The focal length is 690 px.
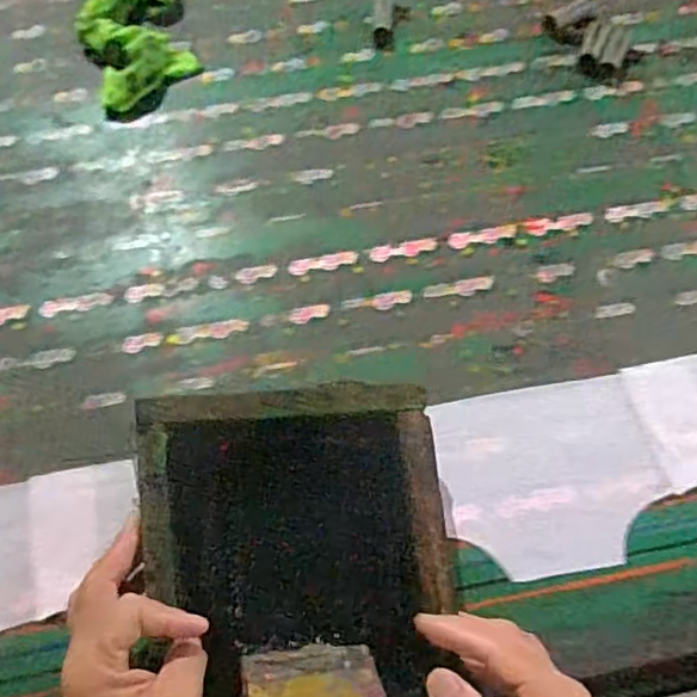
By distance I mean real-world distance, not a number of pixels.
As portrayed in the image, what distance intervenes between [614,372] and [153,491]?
1.312 feet

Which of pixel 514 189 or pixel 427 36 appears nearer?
pixel 514 189

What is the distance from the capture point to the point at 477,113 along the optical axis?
75.8 centimetres

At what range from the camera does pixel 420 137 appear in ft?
2.409

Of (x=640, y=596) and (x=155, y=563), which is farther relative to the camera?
(x=640, y=596)

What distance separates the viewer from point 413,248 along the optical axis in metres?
0.666

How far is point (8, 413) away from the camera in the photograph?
1.808 ft

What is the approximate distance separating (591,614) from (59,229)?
0.573 metres

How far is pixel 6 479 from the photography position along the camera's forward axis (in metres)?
0.523

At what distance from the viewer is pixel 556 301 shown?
25.66 inches

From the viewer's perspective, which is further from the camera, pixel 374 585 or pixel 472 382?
pixel 472 382

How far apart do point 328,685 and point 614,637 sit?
0.759ft

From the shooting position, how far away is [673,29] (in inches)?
32.73

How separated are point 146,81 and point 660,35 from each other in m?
0.558

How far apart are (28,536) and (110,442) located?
0.096 meters

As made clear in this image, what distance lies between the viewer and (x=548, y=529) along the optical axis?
0.545 metres

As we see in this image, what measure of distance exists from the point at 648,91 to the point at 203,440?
2.032ft

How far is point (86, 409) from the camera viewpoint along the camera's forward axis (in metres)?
0.557

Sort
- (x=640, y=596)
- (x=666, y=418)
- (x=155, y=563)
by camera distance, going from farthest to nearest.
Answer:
(x=666, y=418), (x=640, y=596), (x=155, y=563)

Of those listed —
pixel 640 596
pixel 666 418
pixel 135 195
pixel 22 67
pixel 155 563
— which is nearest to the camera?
pixel 155 563

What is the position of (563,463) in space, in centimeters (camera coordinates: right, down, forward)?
(17.2, 9.4, 57.0)

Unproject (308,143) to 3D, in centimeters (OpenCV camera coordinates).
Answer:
(-4.2, -20.6, 72.4)

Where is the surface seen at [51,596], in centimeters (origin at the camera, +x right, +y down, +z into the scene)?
(-22.5, 18.7, 49.2)
